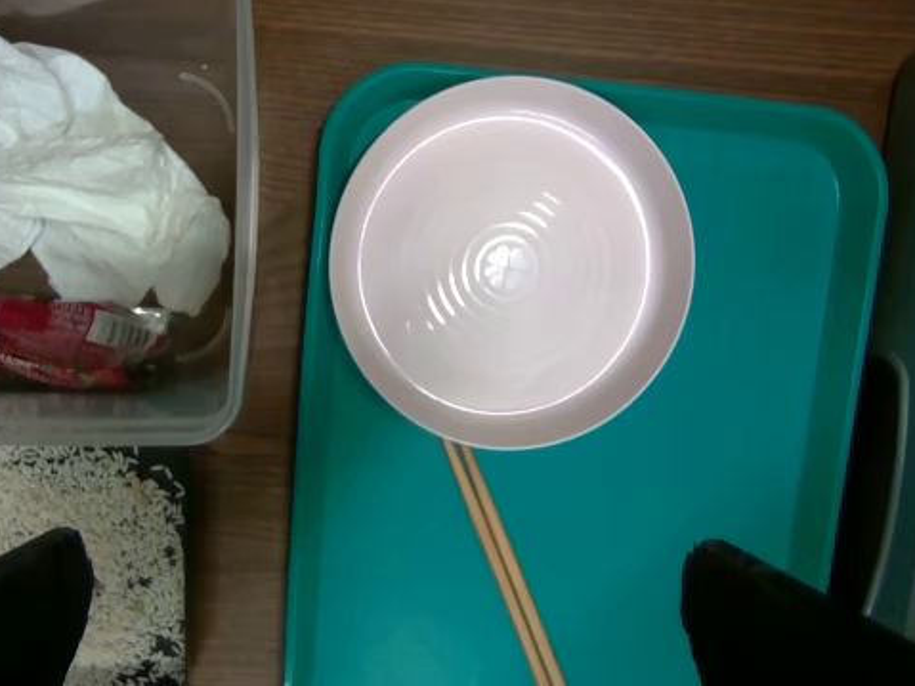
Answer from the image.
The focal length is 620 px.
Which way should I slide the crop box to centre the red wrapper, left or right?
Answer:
left
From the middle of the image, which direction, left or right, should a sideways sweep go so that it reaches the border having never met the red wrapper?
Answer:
right
